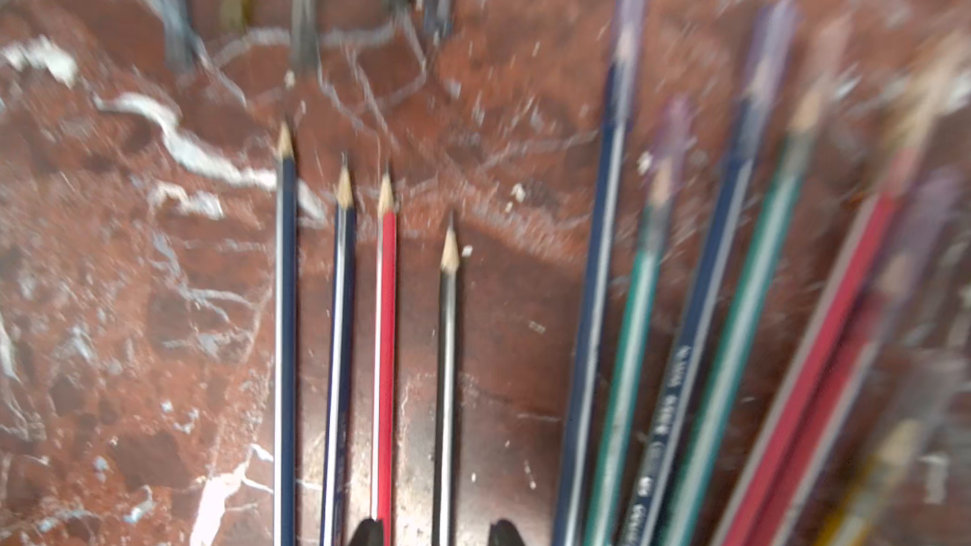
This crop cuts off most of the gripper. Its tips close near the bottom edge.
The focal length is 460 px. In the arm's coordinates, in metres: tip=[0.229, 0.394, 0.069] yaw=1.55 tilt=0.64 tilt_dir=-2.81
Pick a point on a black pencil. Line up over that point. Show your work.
Black pencil: at (447, 403)
Where the gripper would land: (479, 467)
Error right in the image ~ -0.010 m
Error up in the image ~ 0.020 m
Image right, in the arm's axes = (cos(yaw), sin(yaw)) = (cos(1.55), sin(1.55)) = (0.021, 1.000)
Image up, in the arm's axes = (-sin(yaw), cos(yaw)) = (-1.000, 0.021)
Move = error right * image right + error up * image up = -0.010 * (0.021, 1.000) + 0.020 * (-1.000, 0.021) = (-0.020, -0.010) m
Target = tip + move = (0.229, 0.394) + (-0.020, -0.010) = (0.209, 0.384) m
Distance to move = sqrt((-0.020)**2 + (-0.010)**2) = 0.022 m
Lined up before moving (within 0.02 m)? 0.022 >= 0.02, so no
